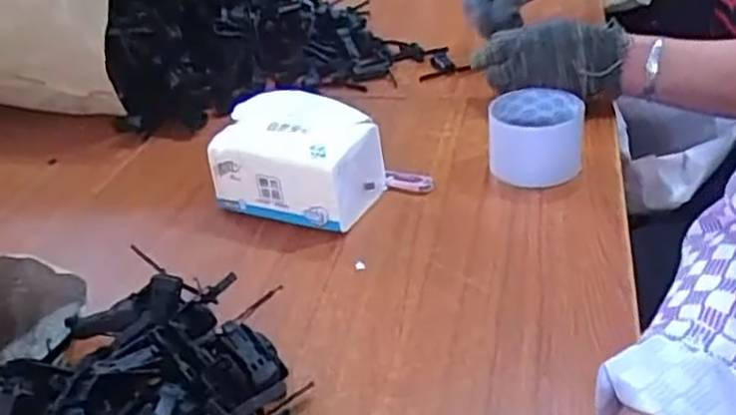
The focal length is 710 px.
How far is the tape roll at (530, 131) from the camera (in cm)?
67.5
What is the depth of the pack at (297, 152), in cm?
65.2
